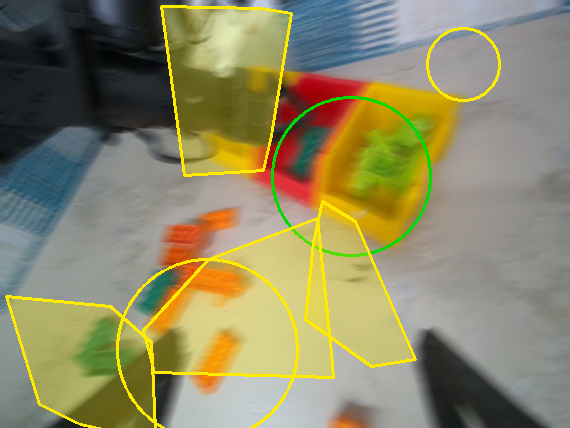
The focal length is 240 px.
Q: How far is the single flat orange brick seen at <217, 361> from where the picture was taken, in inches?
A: 12.6
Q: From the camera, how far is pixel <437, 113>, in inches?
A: 11.5
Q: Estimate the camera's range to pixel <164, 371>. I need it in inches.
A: 3.4
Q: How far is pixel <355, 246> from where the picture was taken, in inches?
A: 12.7
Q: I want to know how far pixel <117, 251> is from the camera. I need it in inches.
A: 19.7
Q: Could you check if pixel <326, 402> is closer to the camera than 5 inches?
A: No
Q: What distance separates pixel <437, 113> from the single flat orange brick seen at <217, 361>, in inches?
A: 16.1
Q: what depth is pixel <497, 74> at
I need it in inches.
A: 13.7
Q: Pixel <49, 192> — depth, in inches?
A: 26.9
